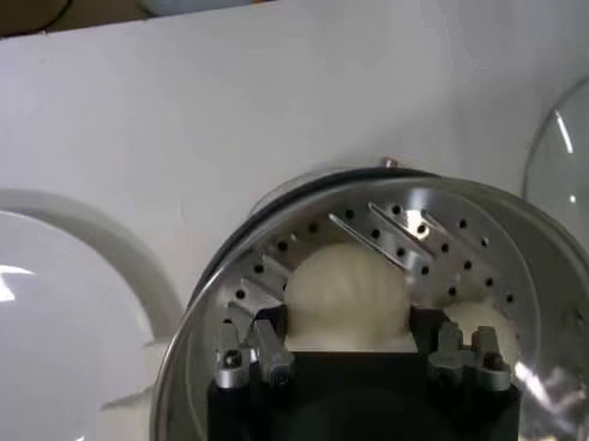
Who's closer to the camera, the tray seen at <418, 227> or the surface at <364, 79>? The tray seen at <418, 227>
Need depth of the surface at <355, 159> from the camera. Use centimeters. 41.3 centimeters
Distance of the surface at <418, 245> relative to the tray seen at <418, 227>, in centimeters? 1.4 centimeters
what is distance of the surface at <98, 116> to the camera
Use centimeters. 38.8 centimeters
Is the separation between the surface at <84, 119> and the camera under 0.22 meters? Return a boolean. False
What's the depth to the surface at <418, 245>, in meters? 0.287 meters
